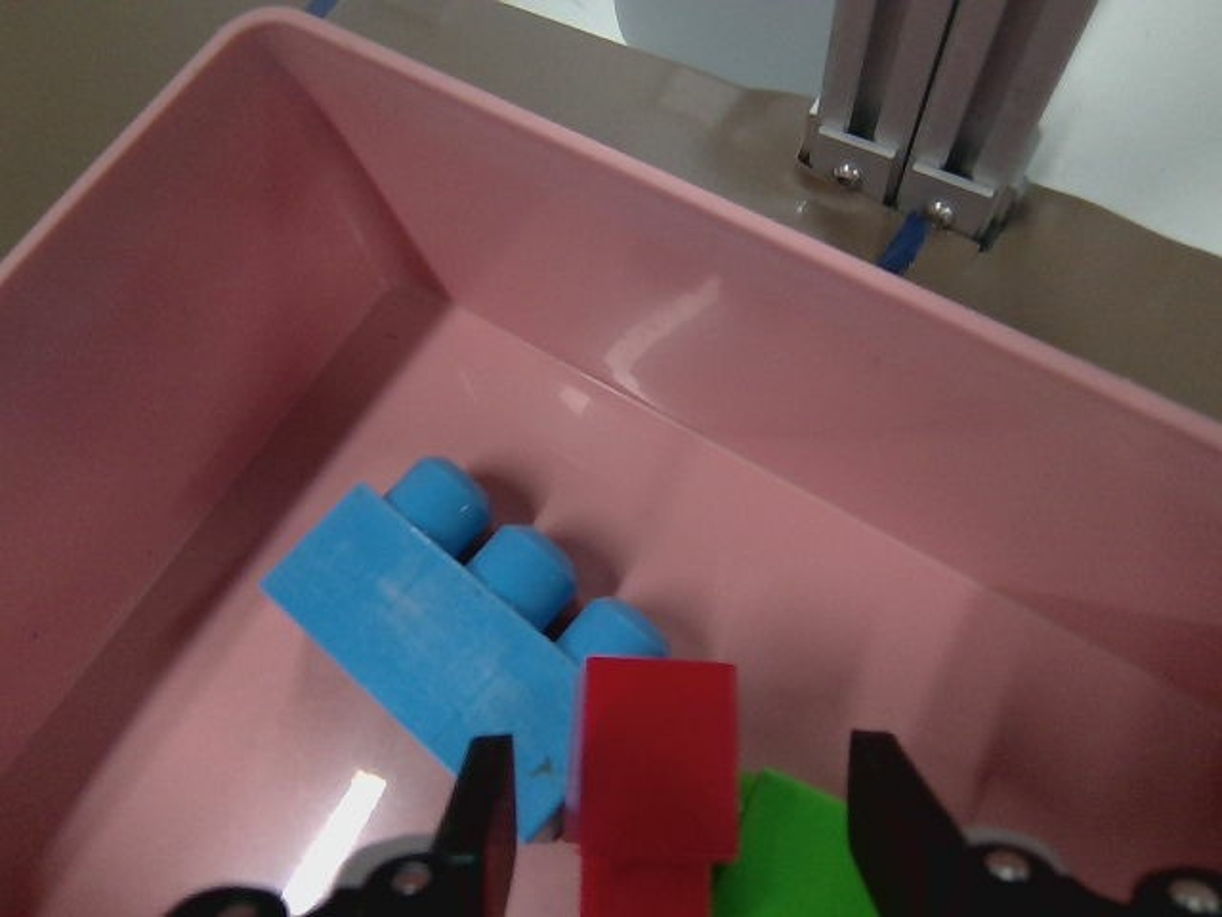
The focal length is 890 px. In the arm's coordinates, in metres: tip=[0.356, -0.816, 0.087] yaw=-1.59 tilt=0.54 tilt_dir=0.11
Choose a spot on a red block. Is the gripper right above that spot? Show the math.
Red block: pixel (659, 763)
Spot straight below the gripper: (680, 778)
Gap right in the image ≈ -0.003 m
Gap up in the image ≈ 0.002 m
Image right, in the arm's axes = (cos(yaw), sin(yaw)) = (cos(-1.59), sin(-1.59)) = (-0.019, -1.000)
Image up, in the arm's axes = (-sin(yaw), cos(yaw)) = (1.000, -0.019)
Move = gap right × image right + gap up × image up = -0.003 × (-0.019, -1.000) + 0.002 × (1.000, -0.019) = (0.002, 0.003) m
New position = tip + move = (0.356, -0.816) + (0.002, 0.003) = (0.358, -0.813) m
Distance to move = √(0.002² + 0.003²) = 0.004 m
Lined up (within 0.02 m)? 0.004 < 0.02, so yes
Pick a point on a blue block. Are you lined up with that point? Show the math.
Blue block: pixel (430, 593)
Spot straight below the gripper: (680, 778)
Gap right in the image ≈ -0.062 m
Gap up in the image ≈ 0.049 m
Image right, in the arm's axes = (cos(yaw), sin(yaw)) = (cos(-1.59), sin(-1.59)) = (-0.019, -1.000)
Image up, in the arm's axes = (-sin(yaw), cos(yaw)) = (1.000, -0.019)
Move = gap right × image right + gap up × image up = -0.062 × (-0.019, -1.000) + 0.049 × (1.000, -0.019) = (0.050, 0.061) m
New position = tip + move = (0.356, -0.816) + (0.050, 0.061) = (0.406, -0.755) m
Distance to move = √(0.050² + 0.061²) = 0.079 m
Lined up (within 0.02 m)? 0.079 ≥ 0.02, so no
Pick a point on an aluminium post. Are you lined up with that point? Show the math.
Aluminium post: pixel (927, 94)
Spot straight below the gripper: (680, 778)
Gap right in the image ≈ 0.076 m
Gap up in the image ≈ 0.179 m
Image right, in the arm's axes = (cos(yaw), sin(yaw)) = (cos(-1.59), sin(-1.59)) = (-0.019, -1.000)
Image up, in the arm's axes = (-sin(yaw), cos(yaw)) = (1.000, -0.019)
Move = gap right × image right + gap up × image up = 0.076 × (-0.019, -1.000) + 0.179 × (1.000, -0.019) = (0.178, -0.079) m
New position = tip + move = (0.356, -0.816) + (0.178, -0.079) = (0.534, -0.895) m
Distance to move = √(0.178² + (-0.079)²) = 0.195 m
Lined up (within 0.02 m)? 0.195 ≥ 0.02, so no
